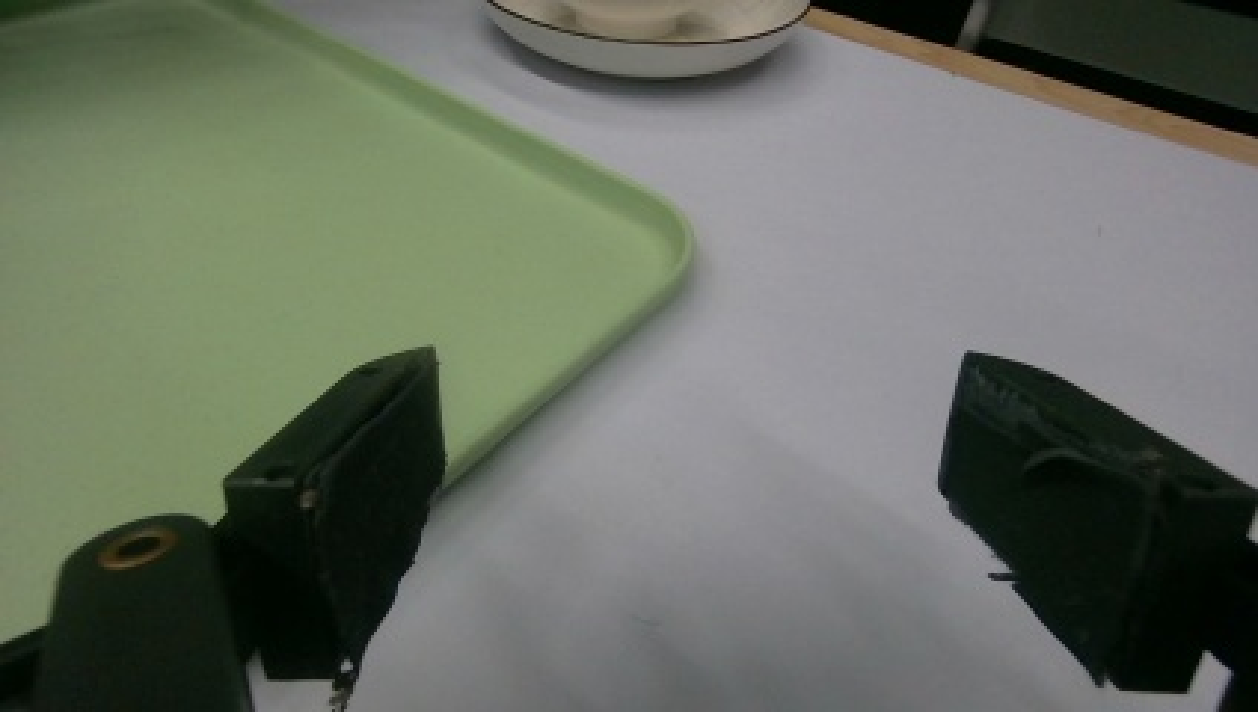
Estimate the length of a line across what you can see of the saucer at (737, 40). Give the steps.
True span ≈ 12.9 cm
Edges: (517, 40), (784, 40)
Span in pixels = 784 − 517 = 267 px
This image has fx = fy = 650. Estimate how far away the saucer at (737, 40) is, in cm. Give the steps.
Distance = focal length × true span ÷ span in pixels = 650 × 12.9 ÷ 267 = 31.4 cm
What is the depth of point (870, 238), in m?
0.246
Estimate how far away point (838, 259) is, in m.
0.237
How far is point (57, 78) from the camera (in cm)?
28.9
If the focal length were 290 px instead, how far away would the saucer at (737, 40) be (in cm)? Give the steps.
Distance = focal length × true span ÷ span in pixels = 290 × 12.9 ÷ 267 = 14.0 cm
